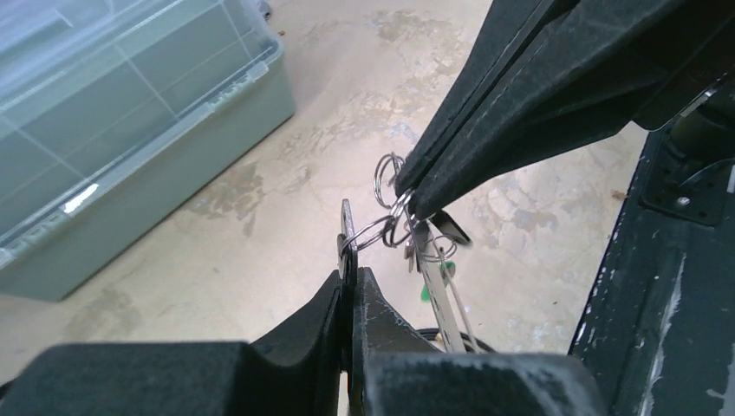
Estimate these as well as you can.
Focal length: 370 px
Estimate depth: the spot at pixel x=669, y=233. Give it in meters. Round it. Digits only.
0.38

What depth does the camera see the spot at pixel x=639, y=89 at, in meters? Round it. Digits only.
0.11

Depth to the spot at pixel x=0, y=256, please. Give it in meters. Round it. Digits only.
0.36

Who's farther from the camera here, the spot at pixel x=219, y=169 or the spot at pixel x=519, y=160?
spot at pixel x=219, y=169

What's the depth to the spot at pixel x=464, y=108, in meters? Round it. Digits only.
0.10

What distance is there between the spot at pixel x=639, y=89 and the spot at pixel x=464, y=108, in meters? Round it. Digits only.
0.06

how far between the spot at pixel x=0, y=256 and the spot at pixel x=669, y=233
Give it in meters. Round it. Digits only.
0.66

